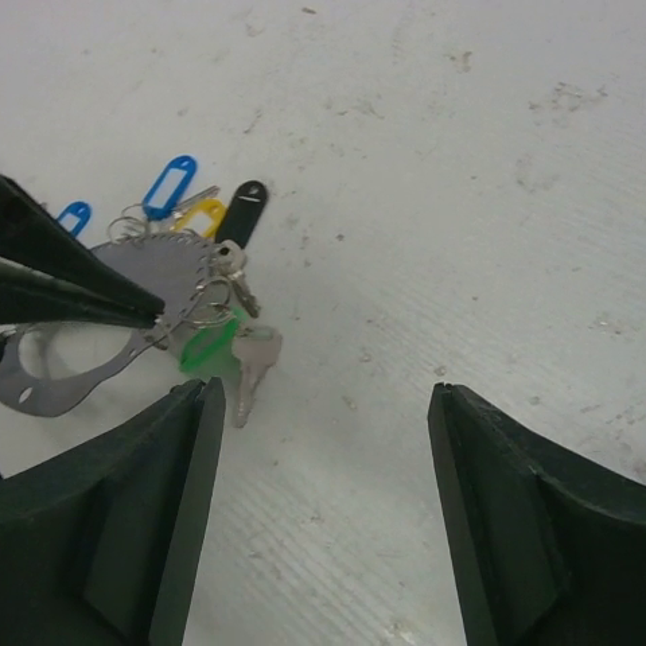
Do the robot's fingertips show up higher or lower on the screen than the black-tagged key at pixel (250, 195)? Lower
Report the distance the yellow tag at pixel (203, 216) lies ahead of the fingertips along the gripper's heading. 19.3 cm
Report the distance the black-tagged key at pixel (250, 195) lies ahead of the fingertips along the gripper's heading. 19.8 cm
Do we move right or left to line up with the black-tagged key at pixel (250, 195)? Left
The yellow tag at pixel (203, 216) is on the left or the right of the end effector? Left
